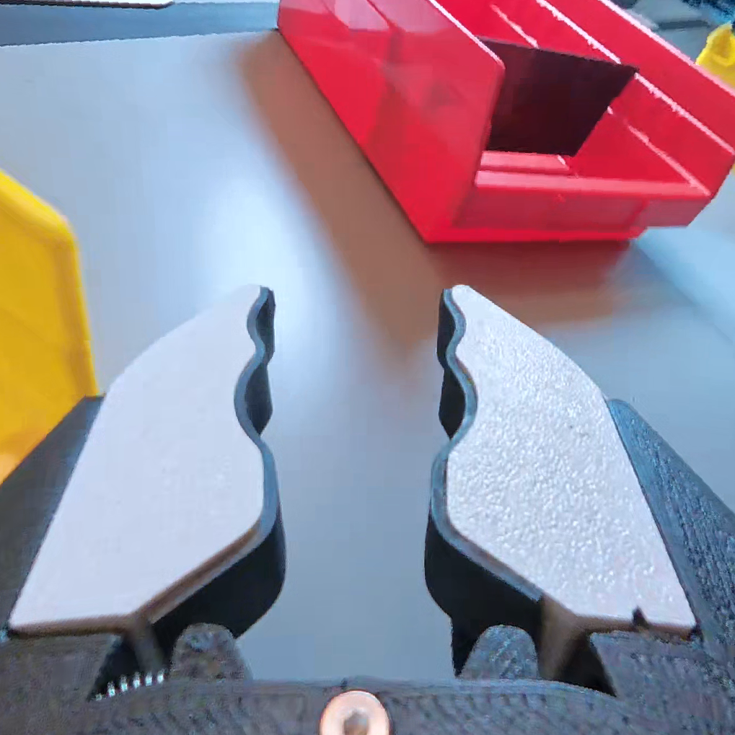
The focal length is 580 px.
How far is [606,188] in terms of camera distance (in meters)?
0.32

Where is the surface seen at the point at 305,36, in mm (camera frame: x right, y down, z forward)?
(-45, -237, 398)

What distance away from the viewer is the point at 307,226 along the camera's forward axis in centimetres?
29.6

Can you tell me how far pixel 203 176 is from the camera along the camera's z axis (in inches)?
11.59

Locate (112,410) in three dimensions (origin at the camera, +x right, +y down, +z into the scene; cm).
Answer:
(-4.0, 0.6, 9.0)

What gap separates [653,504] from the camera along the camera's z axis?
77mm

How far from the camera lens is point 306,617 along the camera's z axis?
177 mm

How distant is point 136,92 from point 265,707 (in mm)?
350

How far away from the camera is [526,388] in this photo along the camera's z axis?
0.10 metres

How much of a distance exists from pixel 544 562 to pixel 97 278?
213 millimetres

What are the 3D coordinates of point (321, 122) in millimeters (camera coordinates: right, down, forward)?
(-31, -162, 370)

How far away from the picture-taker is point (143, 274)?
9.40 inches

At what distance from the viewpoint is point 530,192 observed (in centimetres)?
29.2

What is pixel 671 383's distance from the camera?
1.037 ft
